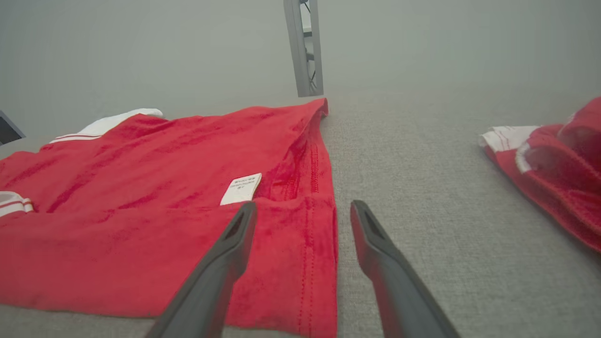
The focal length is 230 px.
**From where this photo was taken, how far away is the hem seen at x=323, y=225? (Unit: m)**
~0.141m

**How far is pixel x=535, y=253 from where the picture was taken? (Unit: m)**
~0.125m

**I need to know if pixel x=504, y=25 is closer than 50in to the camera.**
Yes

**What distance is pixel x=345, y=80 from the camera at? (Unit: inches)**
~24.2in

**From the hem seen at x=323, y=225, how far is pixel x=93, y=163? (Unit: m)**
~0.261m

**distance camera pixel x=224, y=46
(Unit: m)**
~0.570m

